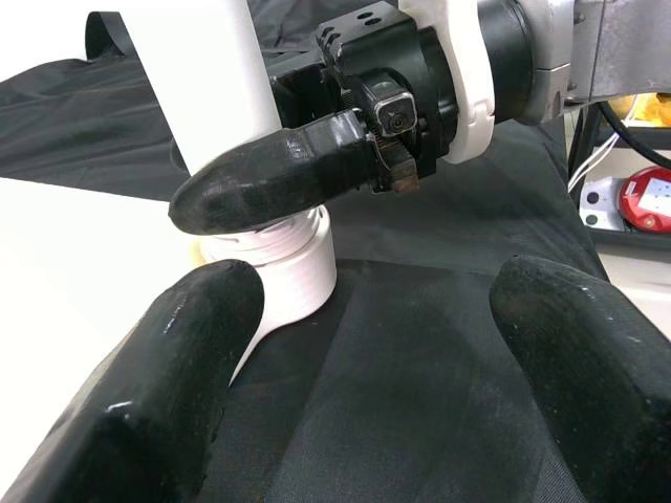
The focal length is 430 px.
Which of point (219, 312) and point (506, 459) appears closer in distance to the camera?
point (219, 312)

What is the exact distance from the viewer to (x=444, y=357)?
0.533 ft

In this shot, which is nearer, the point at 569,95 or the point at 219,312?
the point at 219,312

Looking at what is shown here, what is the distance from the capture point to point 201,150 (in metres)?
0.123

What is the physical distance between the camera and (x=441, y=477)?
0.132 meters

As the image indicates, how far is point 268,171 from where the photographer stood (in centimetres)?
11.3

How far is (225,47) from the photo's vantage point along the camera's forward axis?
112 millimetres

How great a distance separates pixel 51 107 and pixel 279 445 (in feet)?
1.381

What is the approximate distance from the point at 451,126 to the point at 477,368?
0.088 meters

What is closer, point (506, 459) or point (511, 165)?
point (506, 459)

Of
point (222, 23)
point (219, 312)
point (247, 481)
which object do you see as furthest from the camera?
point (247, 481)

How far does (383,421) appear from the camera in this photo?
148mm

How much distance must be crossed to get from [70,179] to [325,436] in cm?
26.5

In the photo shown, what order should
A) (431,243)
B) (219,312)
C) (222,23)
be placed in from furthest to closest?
1. (431,243)
2. (222,23)
3. (219,312)

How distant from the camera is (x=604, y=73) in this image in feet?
0.454

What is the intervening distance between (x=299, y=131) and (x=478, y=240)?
12.1 cm

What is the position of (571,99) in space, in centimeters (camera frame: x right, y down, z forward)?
(8.0, -5.1, 14.5)

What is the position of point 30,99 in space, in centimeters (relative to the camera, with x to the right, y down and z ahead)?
(-31.9, -15.5, 43.8)

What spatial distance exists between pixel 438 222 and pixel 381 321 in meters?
0.067

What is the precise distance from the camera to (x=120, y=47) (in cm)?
50.2

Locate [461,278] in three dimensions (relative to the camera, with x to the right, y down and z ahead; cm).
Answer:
(5.5, 1.3, 18.9)

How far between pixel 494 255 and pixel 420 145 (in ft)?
0.289

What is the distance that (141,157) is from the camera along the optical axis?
0.308 metres
